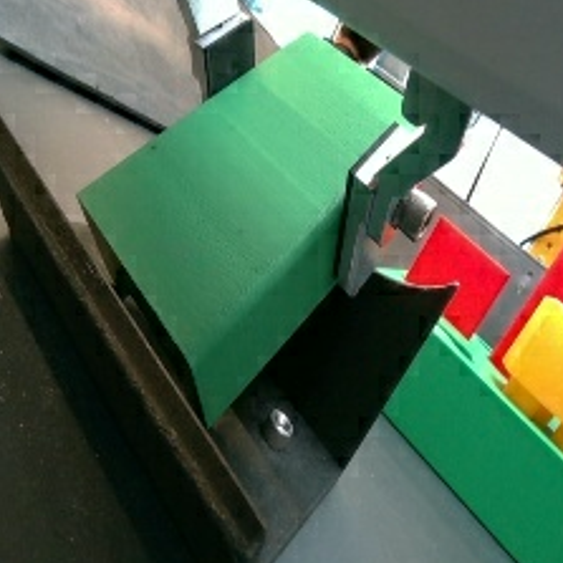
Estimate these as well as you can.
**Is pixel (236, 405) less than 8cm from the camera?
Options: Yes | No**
No

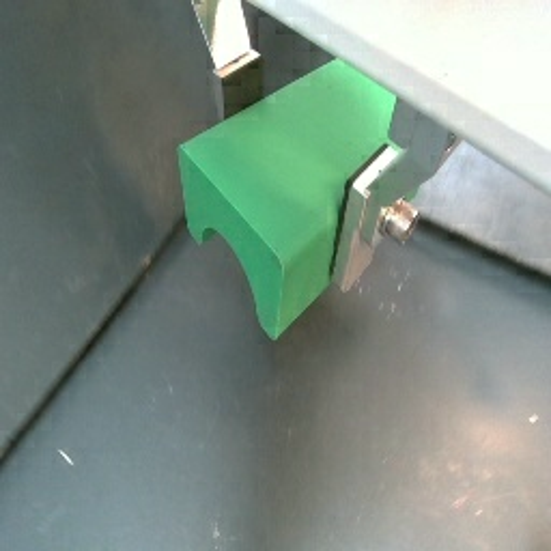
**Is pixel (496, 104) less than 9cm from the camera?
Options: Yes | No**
Yes

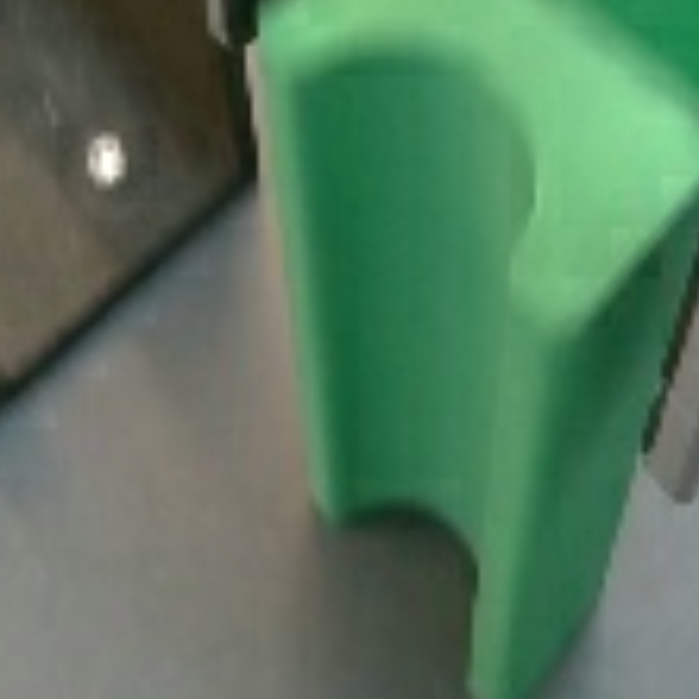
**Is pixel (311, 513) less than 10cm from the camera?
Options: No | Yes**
No

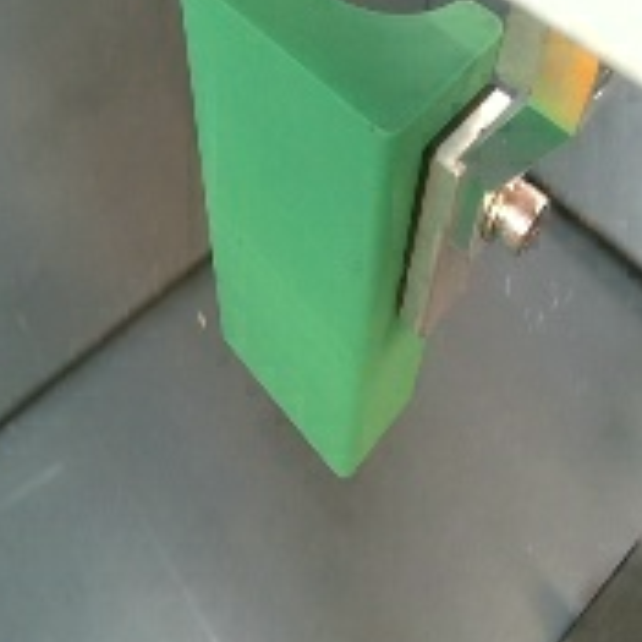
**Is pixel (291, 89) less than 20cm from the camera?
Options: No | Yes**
Yes

